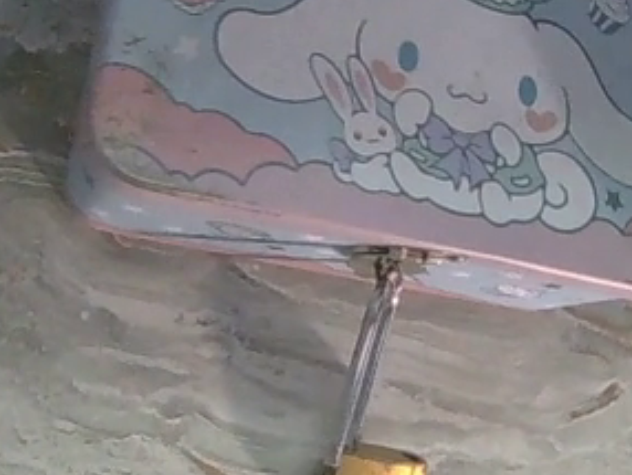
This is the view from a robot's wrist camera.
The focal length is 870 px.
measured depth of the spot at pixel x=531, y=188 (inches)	8.6
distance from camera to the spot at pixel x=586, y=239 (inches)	8.8
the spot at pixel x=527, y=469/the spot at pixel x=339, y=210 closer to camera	spot at pixel x=339, y=210
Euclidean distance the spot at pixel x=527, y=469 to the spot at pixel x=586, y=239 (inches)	4.0
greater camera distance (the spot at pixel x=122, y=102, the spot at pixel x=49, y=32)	spot at pixel x=49, y=32
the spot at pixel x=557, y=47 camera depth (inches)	9.0
